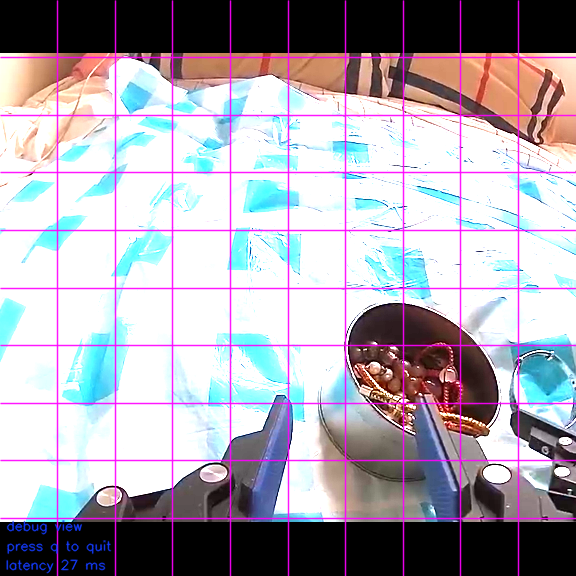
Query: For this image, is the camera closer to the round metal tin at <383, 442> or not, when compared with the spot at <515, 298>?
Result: Yes.
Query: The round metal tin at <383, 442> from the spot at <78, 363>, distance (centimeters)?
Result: It's about 18.8 cm.
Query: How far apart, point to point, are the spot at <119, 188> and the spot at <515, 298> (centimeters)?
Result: Roughly 39.5 cm in a straight line.
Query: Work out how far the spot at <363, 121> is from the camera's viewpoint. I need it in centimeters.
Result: The camera is 65.9 cm from the spot at <363, 121>.
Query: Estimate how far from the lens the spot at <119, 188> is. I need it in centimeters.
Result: The depth is 33.8 cm.
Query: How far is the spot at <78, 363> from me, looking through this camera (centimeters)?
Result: I'd say 19.9 cm.
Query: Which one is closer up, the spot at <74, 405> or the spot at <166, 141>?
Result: That's the spot at <74, 405>.
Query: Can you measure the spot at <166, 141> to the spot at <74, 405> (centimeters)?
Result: The distance is about 38.9 cm.
